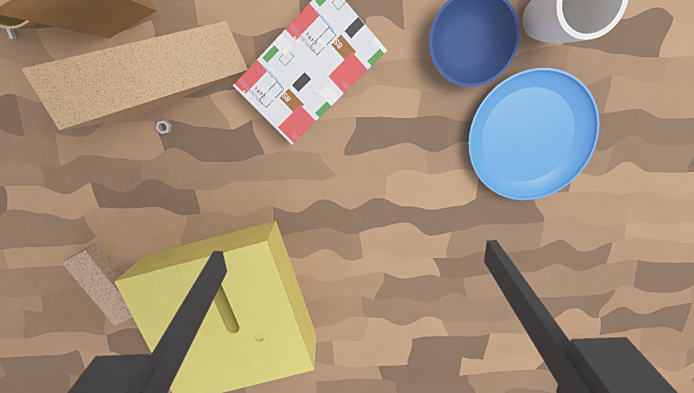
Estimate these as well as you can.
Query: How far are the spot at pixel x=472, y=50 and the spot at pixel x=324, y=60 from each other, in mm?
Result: 155 millimetres
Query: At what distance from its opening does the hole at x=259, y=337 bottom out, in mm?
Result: 3 millimetres
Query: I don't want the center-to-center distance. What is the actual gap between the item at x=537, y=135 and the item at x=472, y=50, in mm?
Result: 12 millimetres
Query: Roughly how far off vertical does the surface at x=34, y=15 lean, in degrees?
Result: 0 deg
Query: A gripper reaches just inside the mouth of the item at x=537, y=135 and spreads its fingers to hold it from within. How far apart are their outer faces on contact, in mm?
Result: 137 millimetres
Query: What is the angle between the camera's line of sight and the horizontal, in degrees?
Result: 73 deg
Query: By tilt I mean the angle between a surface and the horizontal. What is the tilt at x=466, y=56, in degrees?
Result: 0 deg
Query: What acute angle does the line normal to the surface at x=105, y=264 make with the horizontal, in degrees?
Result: 0 deg
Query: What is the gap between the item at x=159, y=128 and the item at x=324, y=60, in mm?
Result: 86 millimetres
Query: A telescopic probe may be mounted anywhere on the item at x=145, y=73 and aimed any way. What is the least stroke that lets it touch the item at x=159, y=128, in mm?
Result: 14 millimetres
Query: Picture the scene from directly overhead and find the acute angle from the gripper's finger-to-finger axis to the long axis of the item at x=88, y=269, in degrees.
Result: 65 deg
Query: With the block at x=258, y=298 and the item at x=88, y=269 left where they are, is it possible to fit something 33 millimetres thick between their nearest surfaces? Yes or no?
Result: No
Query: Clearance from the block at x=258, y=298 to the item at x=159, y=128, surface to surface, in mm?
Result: 128 millimetres
